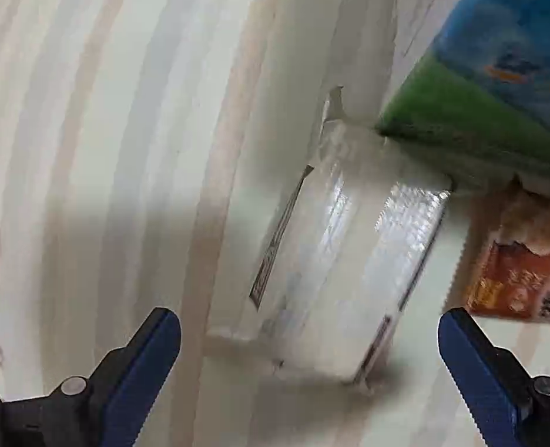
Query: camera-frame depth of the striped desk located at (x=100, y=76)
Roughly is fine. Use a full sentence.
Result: The striped desk located at (x=100, y=76) is at a depth of 14cm.
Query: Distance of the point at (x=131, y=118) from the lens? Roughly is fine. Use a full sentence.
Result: From the look of it, the point at (x=131, y=118) is 14cm from the camera.
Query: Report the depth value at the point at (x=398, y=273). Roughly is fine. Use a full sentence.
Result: Measured from the camera, the point at (x=398, y=273) is 13cm away.
